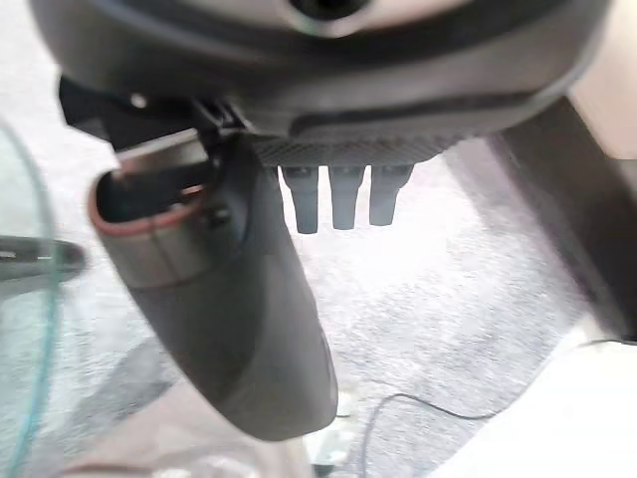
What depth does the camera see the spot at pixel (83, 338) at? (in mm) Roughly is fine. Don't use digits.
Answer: Four hundred ninety-one millimetres.
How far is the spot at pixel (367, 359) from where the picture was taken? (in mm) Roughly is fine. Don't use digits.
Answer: Five hundred fifty-one millimetres.
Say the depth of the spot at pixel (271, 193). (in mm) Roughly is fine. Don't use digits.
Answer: Sixty-four millimetres.
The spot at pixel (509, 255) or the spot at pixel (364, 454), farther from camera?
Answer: The spot at pixel (509, 255).
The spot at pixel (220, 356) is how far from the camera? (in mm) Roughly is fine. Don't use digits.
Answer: Sixty-nine millimetres.
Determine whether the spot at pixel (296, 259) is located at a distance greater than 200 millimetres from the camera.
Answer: No.
